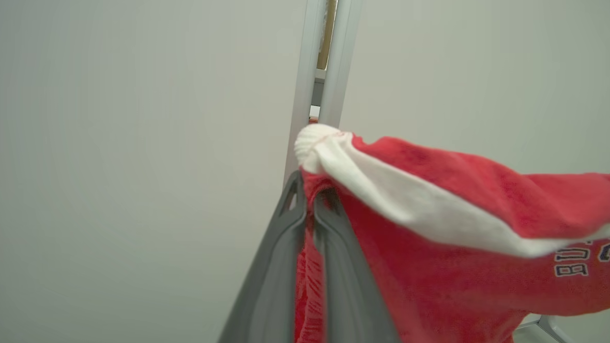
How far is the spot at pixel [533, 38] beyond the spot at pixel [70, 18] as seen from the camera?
Looks like 179 mm.
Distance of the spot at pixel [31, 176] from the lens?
Somewhere near 359 mm.
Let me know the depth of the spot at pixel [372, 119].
Somewhere near 453 mm.
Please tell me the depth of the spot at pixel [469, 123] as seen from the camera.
Approximately 505 mm.
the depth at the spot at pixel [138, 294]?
Somewhere near 453 mm.
